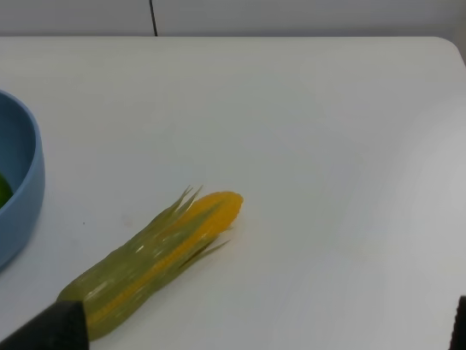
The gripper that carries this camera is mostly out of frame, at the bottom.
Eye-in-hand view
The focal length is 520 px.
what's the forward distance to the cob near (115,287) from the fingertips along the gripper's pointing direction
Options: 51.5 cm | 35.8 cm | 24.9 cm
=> 24.9 cm
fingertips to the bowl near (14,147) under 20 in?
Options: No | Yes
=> Yes
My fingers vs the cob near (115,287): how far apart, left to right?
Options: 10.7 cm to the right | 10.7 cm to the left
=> 10.7 cm to the left
